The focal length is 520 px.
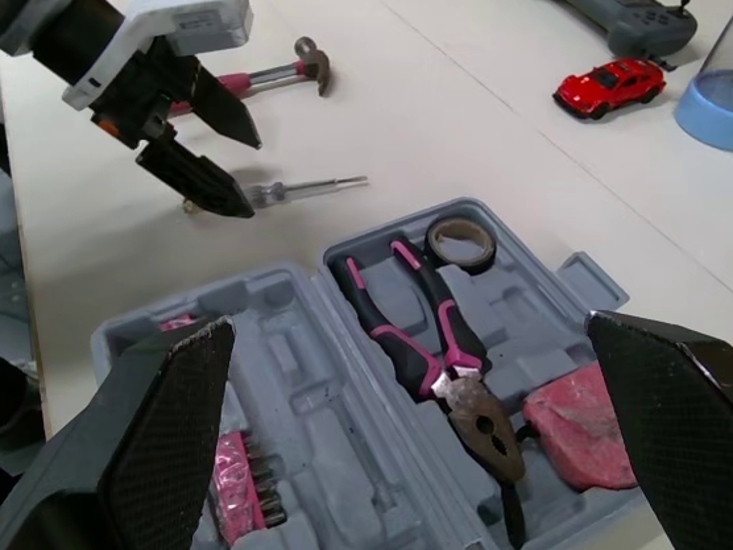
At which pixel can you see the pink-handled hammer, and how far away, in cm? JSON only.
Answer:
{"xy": [263, 73], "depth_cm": 46.7}

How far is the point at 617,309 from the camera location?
27.5 centimetres

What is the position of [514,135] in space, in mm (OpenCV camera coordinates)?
(123, -115, 426)

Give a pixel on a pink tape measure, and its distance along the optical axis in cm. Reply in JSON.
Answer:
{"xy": [578, 426], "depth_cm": 23.5}

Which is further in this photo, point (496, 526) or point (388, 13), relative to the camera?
point (388, 13)

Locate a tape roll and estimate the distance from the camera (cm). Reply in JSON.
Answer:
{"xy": [460, 243], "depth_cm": 33.0}

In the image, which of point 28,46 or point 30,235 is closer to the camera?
point 28,46

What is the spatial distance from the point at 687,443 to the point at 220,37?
272 millimetres

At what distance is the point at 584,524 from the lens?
20.8 centimetres

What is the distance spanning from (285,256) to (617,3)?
1.400ft

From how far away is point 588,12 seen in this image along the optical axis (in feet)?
1.75

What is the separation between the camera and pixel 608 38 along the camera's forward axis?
503mm

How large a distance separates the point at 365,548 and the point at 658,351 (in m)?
0.18

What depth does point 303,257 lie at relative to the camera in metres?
0.33

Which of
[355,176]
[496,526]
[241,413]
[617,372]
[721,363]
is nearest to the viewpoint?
[721,363]

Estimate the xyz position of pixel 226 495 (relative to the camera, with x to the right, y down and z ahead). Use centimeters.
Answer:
(-6.1, 9.5, 21.8)

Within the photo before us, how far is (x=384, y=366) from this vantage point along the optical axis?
0.27 metres

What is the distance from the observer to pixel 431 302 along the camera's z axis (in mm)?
291

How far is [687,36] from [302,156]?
0.39 m

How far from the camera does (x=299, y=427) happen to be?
250 millimetres
